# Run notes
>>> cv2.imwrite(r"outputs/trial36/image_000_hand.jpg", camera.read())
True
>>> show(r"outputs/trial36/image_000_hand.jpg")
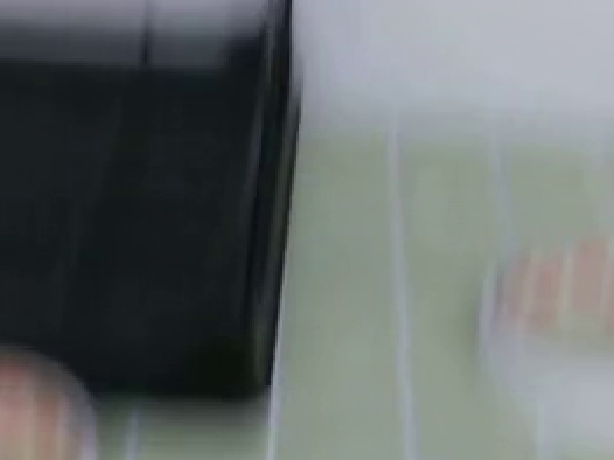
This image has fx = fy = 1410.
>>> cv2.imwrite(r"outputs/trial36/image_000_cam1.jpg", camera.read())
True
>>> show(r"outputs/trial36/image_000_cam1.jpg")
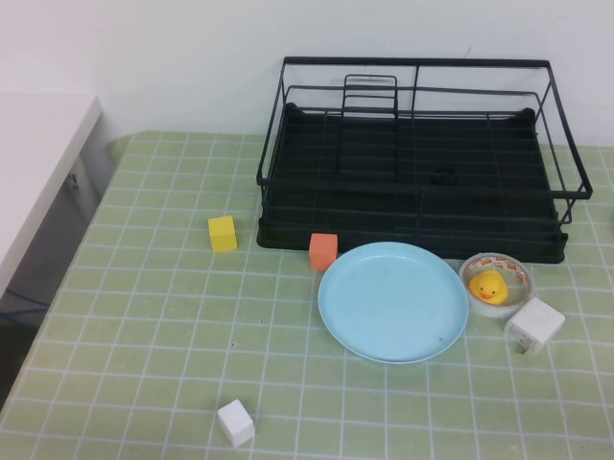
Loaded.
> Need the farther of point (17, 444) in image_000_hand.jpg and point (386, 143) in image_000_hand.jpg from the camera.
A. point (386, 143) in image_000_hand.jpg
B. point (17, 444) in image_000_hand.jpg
A.
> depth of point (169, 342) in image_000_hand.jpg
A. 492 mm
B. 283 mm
A.
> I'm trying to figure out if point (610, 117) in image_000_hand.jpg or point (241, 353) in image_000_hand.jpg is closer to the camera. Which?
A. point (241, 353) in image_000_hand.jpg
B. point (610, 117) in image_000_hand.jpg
A.
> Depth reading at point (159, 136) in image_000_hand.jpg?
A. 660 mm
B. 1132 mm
A.
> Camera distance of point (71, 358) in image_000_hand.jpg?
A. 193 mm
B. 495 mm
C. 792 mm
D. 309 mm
B.
